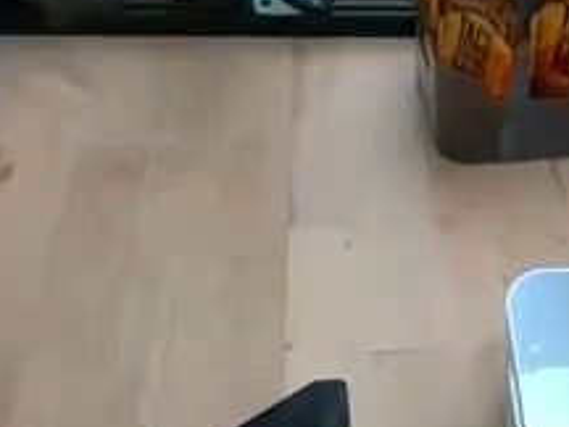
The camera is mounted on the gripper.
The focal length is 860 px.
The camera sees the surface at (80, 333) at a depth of 511 millimetres.
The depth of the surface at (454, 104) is 565 millimetres.
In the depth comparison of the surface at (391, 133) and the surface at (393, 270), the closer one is the surface at (393, 270).
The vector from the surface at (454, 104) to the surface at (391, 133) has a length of 66 millimetres.
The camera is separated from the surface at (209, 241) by 556 millimetres.
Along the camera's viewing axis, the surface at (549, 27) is 576 millimetres out.
